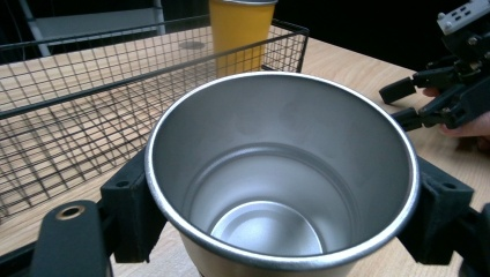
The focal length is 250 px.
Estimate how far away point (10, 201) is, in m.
0.192
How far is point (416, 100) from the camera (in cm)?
36.5
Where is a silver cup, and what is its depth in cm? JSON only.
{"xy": [281, 163], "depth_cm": 11.6}
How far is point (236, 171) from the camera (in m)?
0.115
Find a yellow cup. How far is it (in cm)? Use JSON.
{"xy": [240, 17], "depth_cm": 27.5}
